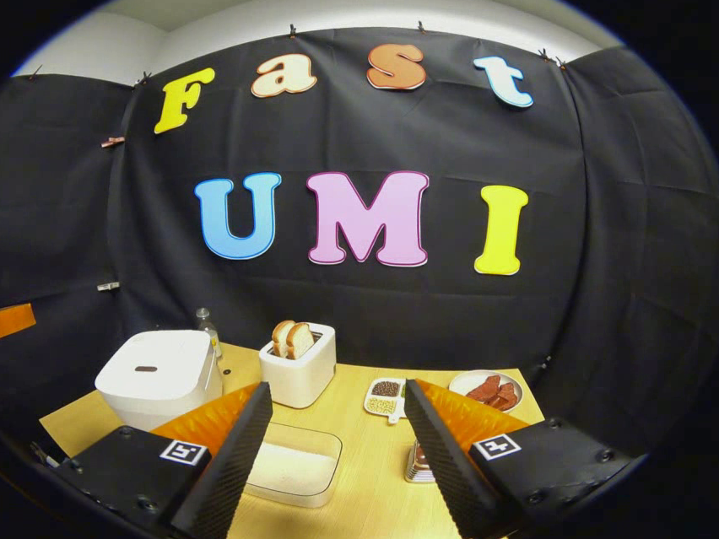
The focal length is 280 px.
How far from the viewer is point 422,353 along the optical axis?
0.839 m

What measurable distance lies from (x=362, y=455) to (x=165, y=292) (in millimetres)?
902

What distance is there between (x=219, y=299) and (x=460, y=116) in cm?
106.3

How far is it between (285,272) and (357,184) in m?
0.378

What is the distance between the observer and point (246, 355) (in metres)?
0.776

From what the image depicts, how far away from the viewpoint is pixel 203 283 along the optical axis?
857 mm

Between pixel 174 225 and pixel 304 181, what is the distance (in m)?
0.511

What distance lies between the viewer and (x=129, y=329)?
79.7 centimetres

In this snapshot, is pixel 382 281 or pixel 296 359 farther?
pixel 382 281

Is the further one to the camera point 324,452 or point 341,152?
point 341,152

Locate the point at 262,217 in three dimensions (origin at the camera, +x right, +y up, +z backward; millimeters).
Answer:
(-300, 186, -799)

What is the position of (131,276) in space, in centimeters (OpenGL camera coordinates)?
(-87.7, -3.4, -77.7)

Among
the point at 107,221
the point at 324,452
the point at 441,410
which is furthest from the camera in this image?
the point at 107,221

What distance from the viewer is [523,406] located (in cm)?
49.8

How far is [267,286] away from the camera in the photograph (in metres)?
0.849

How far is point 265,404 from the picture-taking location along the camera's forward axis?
0.412 ft

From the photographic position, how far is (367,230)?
775 millimetres

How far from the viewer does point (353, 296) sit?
0.825 m

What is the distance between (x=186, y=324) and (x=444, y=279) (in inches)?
36.86

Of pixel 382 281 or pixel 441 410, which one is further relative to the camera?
pixel 382 281

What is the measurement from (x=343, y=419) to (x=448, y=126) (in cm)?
92.6

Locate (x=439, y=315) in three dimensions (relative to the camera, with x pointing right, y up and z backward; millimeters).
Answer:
(248, -159, -807)

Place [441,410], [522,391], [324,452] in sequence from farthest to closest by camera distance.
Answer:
[522,391]
[324,452]
[441,410]
